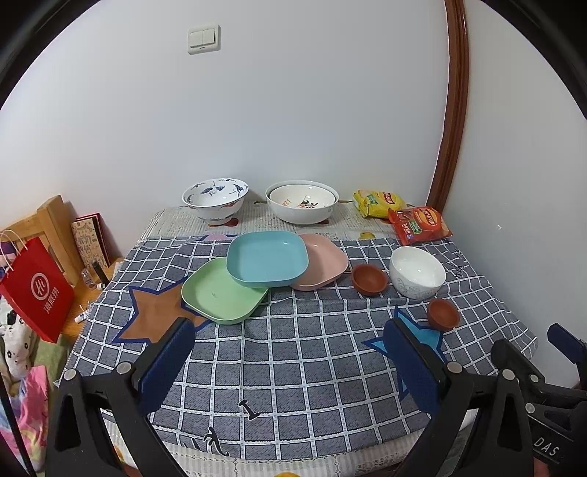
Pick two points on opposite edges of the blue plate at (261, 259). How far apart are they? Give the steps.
Real size ≈ 14.5 cm
Edges: (226, 262), (307, 256)
Size in pixels = √((307 − 226)² + (262 − 256)²) = 81 px
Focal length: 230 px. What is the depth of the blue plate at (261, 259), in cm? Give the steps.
Distance from the camera = focal length × real size ÷ size in pixels = 230 × 14.5 ÷ 81 = 41.2 cm
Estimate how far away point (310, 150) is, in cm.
62.4
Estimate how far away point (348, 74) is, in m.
0.481
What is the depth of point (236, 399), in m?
0.249
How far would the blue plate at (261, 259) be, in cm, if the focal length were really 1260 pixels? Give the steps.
Distance from the camera = focal length × real size ÷ size in pixels = 1260 × 14.5 ÷ 81 = 225.6 cm
